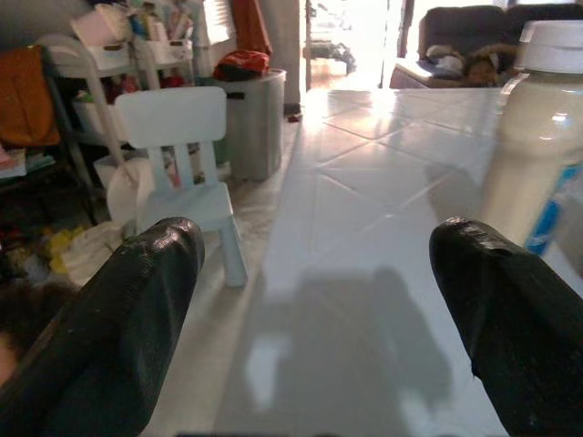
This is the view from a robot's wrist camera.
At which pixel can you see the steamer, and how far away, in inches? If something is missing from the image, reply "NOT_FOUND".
NOT_FOUND
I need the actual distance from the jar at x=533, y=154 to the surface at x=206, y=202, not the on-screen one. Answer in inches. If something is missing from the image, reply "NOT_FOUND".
41.2 in
